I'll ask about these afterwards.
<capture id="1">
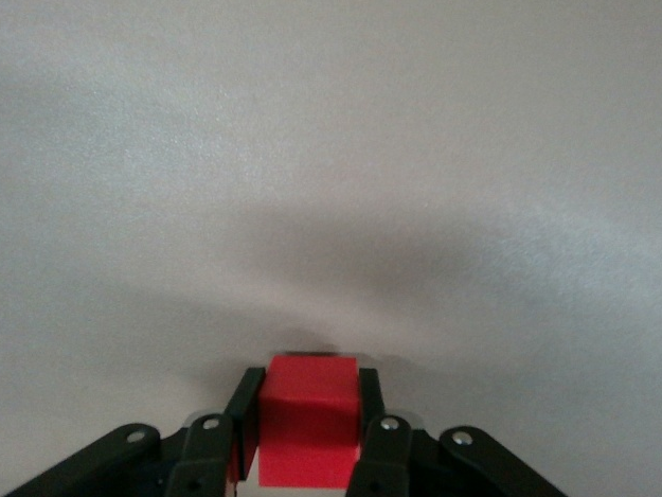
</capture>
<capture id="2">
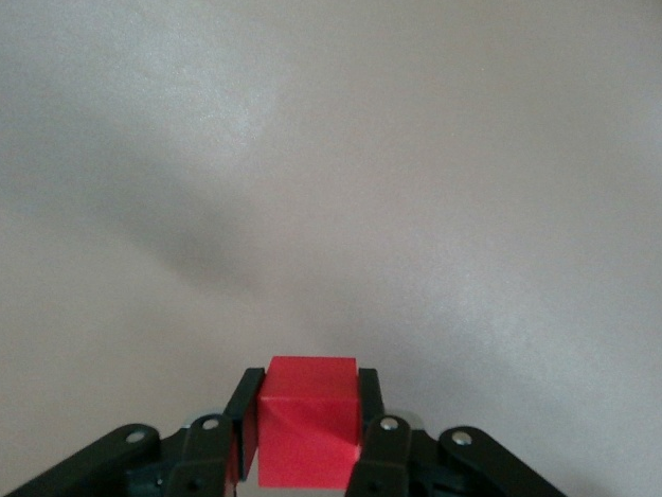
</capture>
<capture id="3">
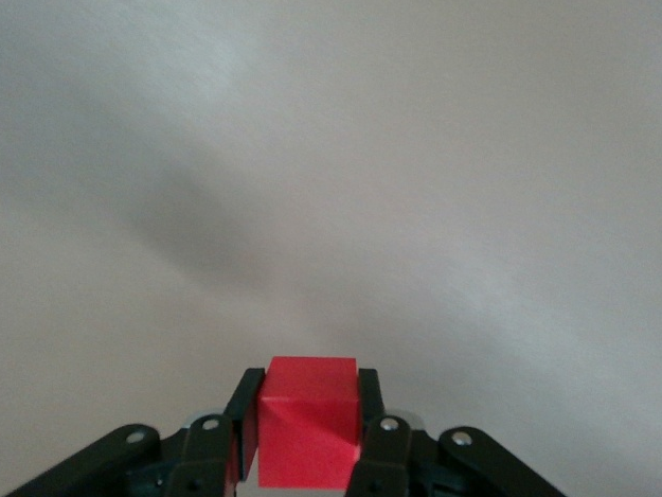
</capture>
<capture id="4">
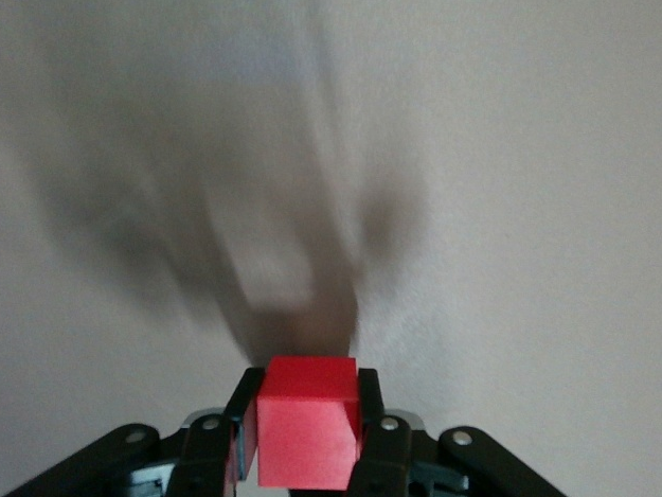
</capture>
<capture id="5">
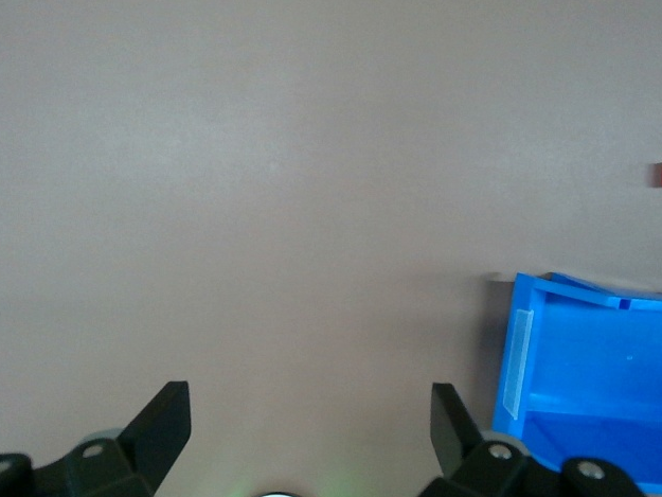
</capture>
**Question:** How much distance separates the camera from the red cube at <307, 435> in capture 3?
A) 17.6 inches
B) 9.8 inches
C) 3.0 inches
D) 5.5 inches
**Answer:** D)

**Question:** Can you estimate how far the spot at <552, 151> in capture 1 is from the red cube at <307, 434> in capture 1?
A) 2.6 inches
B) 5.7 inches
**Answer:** B)

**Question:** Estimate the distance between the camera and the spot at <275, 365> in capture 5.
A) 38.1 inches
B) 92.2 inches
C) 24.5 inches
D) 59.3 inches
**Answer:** C)

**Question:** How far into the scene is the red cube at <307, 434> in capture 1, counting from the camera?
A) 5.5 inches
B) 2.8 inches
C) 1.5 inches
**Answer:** A)

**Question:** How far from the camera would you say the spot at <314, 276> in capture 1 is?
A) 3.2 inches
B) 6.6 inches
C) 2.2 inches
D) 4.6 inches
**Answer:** B)

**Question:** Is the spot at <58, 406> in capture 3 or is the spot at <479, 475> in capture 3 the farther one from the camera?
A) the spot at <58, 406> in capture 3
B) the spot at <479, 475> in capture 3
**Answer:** A)

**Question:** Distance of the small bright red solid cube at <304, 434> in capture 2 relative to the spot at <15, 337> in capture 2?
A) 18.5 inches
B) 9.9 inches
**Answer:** B)

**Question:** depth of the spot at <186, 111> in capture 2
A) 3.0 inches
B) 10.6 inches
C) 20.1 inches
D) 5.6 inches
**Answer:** B)

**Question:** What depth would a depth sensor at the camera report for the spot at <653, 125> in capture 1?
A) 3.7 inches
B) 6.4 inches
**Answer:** B)

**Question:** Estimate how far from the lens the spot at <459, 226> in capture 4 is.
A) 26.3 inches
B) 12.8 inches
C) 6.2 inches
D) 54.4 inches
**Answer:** C)

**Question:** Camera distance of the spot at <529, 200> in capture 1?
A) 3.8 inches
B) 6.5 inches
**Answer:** B)

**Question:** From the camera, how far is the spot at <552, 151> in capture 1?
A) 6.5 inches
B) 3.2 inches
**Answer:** A)

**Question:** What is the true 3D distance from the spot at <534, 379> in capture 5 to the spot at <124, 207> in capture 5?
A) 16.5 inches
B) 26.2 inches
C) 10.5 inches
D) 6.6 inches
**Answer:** B)

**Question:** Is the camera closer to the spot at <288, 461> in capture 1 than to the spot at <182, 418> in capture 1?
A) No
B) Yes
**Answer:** B)

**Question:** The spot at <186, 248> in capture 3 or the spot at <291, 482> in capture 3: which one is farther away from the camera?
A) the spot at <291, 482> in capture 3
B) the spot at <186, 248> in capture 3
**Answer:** B)

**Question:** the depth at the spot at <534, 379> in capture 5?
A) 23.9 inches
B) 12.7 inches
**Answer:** A)

